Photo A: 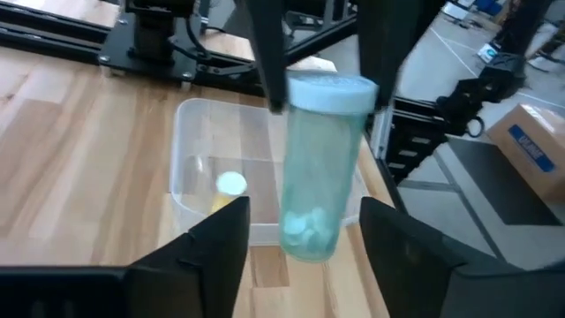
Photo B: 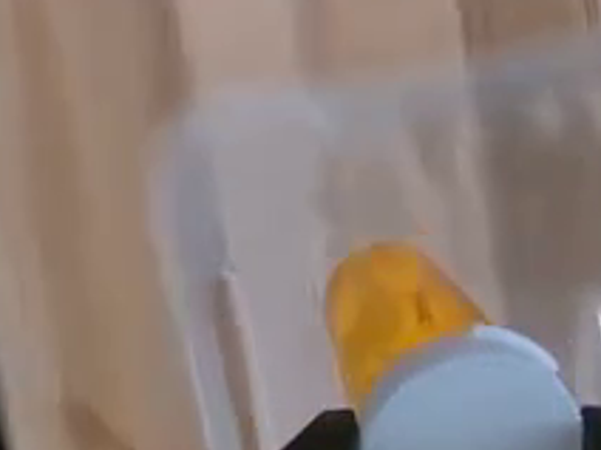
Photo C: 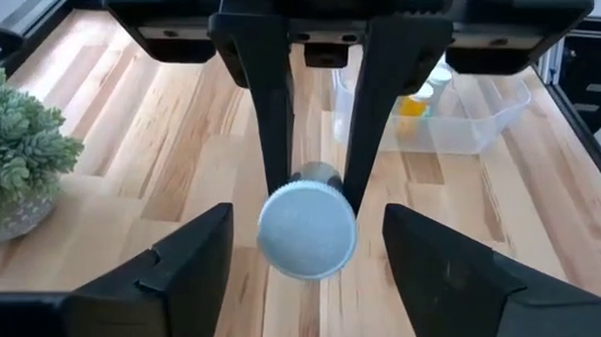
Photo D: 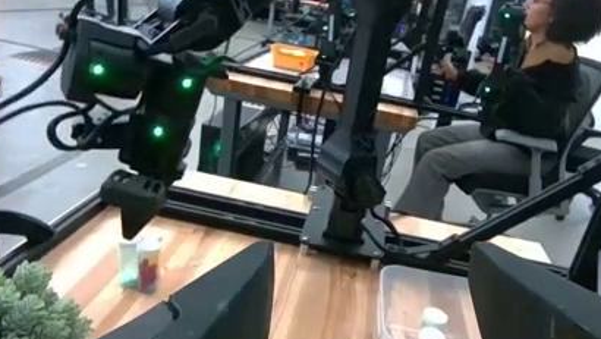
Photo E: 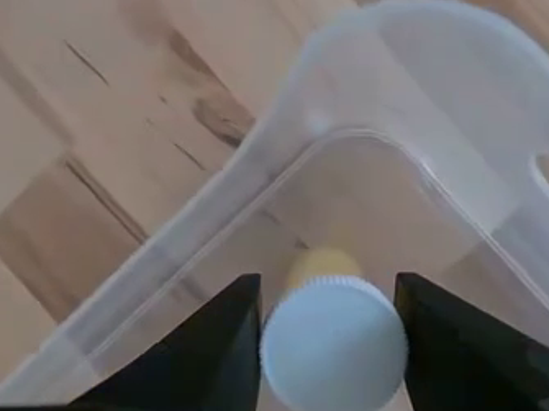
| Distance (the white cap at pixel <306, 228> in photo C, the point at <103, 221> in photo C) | 30cm. |
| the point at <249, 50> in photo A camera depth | 51cm. |
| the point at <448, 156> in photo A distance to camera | 222cm. |
